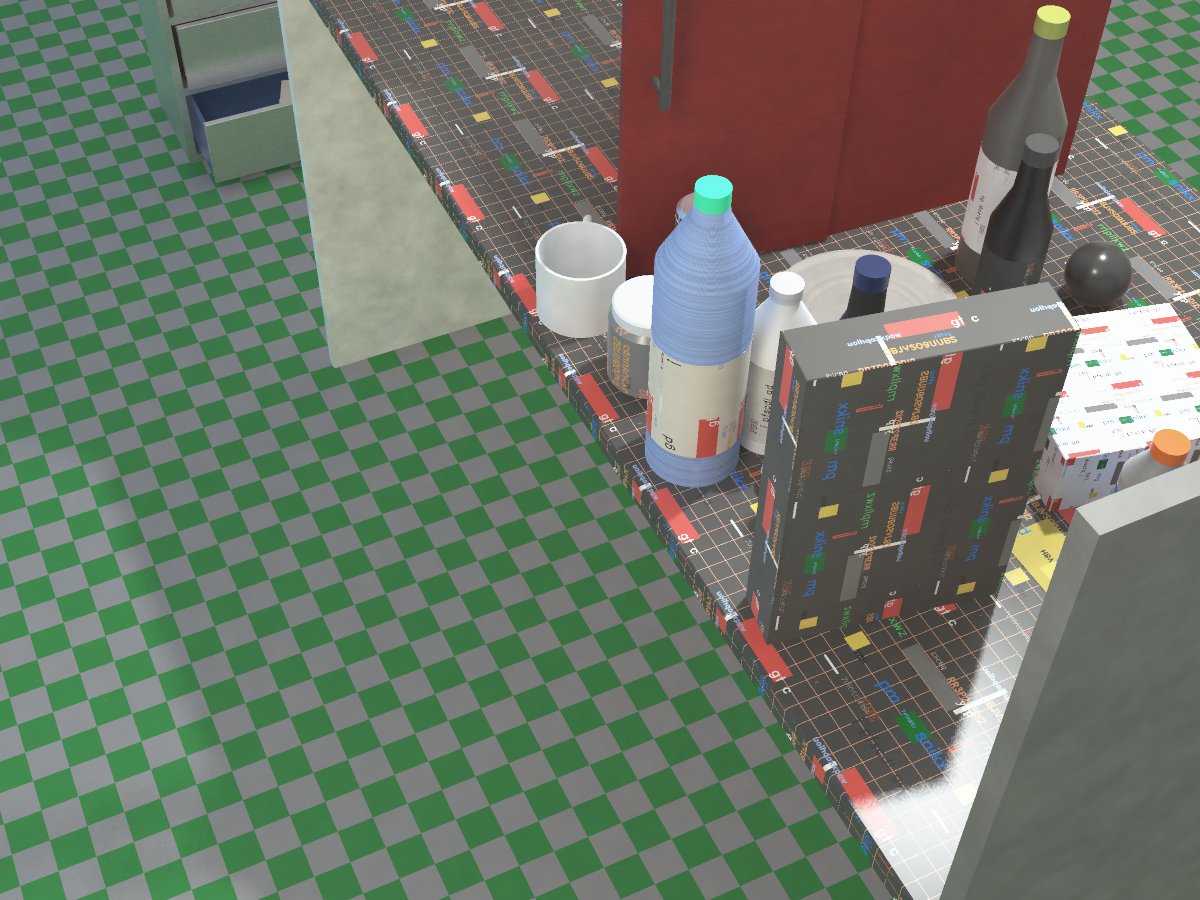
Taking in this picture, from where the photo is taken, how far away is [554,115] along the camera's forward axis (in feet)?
6.188

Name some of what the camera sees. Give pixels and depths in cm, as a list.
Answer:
- box (903, 457): 124.5 cm
- ball (1098, 273): 162.9 cm

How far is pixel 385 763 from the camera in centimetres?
219.5

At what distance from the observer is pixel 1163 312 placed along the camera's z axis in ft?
5.139

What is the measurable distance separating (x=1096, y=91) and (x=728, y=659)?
5.279 feet

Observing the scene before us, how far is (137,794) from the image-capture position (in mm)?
2158

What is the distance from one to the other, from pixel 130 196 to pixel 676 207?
5.661 ft

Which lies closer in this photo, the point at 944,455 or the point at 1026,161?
the point at 944,455

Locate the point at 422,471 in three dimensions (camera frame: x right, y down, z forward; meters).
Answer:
(-0.277, 0.034, 2.553)

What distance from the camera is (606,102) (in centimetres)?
190.5

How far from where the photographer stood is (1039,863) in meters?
1.133

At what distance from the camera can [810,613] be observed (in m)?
1.364

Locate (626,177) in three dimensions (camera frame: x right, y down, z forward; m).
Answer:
(0.026, -0.265, 1.596)

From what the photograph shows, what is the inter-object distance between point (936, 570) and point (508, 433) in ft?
4.328

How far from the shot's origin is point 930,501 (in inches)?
51.01

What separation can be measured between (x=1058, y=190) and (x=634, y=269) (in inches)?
19.48

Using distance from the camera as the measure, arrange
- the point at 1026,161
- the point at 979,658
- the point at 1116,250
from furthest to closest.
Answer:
the point at 1116,250 > the point at 1026,161 > the point at 979,658

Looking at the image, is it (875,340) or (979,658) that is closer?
(875,340)
